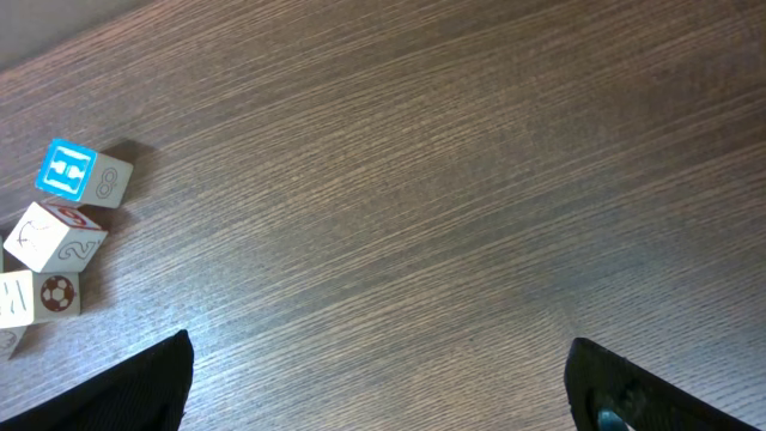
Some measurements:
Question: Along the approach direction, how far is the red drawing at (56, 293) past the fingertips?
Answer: Approx. 11.0 centimetres.

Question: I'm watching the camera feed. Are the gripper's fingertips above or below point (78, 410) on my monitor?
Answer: Above.

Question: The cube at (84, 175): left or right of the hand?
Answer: Left.

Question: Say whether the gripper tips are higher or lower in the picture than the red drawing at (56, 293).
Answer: Lower.

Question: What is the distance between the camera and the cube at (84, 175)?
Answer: Approx. 21.6 centimetres.

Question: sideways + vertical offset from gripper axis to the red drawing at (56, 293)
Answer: 18.8 centimetres left / 6.3 centimetres down.

